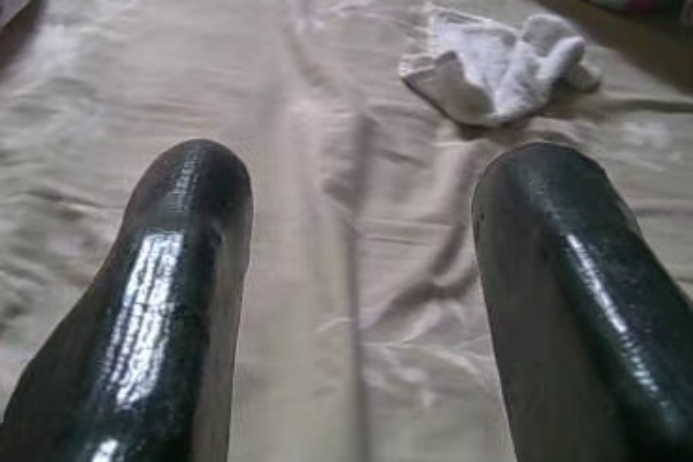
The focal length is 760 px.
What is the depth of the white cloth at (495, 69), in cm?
72.9
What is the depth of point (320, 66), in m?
0.684
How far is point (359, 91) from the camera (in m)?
0.668
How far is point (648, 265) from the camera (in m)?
0.072
